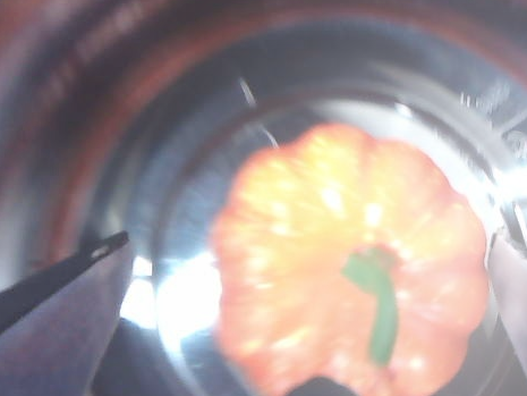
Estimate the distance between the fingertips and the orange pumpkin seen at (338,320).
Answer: 3 centimeters
